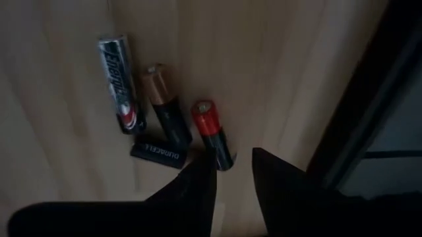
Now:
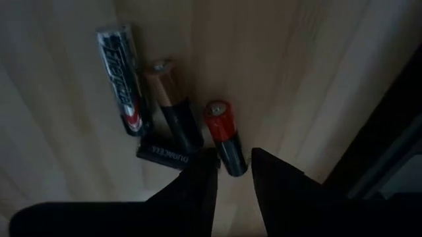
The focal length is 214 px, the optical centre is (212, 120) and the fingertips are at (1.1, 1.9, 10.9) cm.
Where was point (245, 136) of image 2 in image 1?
[229, 131]
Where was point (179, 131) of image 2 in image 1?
[170, 127]
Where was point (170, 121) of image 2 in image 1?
[162, 118]
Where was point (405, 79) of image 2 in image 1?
[359, 77]
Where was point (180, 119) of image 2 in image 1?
[171, 116]
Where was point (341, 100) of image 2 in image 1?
[310, 96]
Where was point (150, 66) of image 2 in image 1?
[144, 70]
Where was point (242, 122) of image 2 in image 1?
[226, 118]
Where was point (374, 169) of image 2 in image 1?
[344, 155]
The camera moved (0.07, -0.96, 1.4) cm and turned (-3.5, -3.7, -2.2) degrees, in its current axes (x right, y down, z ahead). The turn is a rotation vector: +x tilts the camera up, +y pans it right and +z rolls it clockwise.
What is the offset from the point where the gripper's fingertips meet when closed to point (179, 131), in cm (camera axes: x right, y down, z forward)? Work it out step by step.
Same point in image 1: (170, 127)
Lens distortion: small
Without the rotation = (170, 127) rotated by (3.5, 3.7, 2.2) degrees = (184, 113)
Parallax in y = 113 - 131 = -18 px
Pixels from centre = 113 - 120 = -7 px
Depth = (focal length * move down - pixels from centre * move ahead) / parallax = (214 * (-0.96) - (-7) * 1.4) / (-18) = (-205.44 - (-9.8)) / (-18) = -195.64 / (-18) = 10.9 cm
Right of the camera = (x - centre x) * depth / focal length = (179 - 212) * 10.9 / 214 = -1.7 cm
Down from the camera = (y - centre y) * depth / focal length = (131 - 120) * 10.9 / 214 = 0.6 cm
From the fingertips = (right, down, depth) - fingertips = (-1.7, 0.6, 10.9) - (1.1, 1.9, 10.9) = (-2.8, -1.3, 0.0) cm
Between the fingers? maybe
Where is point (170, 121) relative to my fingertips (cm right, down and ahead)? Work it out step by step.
Same point in image 1: (162, 118)
Lens distortion: small
Without the rotation = (162, 118) rotated by (3.5, 3.7, 2.2) degrees = (177, 103)
Parallax in y = 103 - 121 = -18 px
Pixels from centre = 103 - 120 = -17 px
Depth = (focal length * move down - pixels from centre * move ahead) / parallax = (214 * (-0.96) - (-17) * 1.4) / (-18) = (-205.44 - (-23.8)) / (-18) = -181.64 / (-18) = 10.1 cm
Right of the camera = (x - centre x) * depth / focal length = (170 - 212) * 10.1 / 214 = -2.0 cm
Down from the camera = (y - centre y) * depth / focal length = (121 - 120) * 10.1 / 214 = 0.0 cm
From the fingertips = (right, down, depth) - fingertips = (-2.0, 0.0, 10.1) - (1.1, 1.9, 10.9) = (-3.1, -1.9, -0.8) cm
Between the fingers? no
